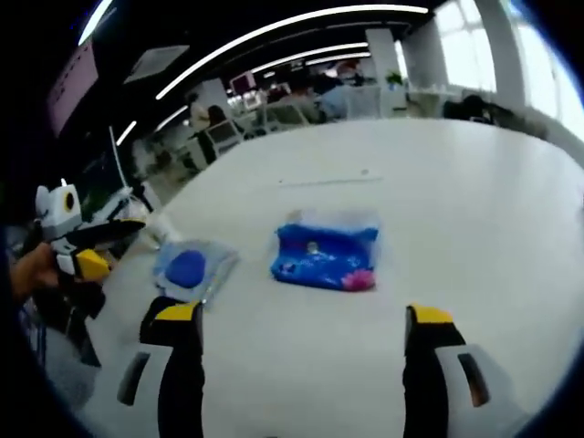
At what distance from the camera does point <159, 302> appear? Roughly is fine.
24 centimetres
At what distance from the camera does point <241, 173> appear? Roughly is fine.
60 centimetres
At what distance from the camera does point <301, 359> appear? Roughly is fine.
16 centimetres
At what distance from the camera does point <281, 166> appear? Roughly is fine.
55 centimetres
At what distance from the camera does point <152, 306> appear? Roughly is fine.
24 centimetres
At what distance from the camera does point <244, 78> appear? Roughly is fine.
255 centimetres
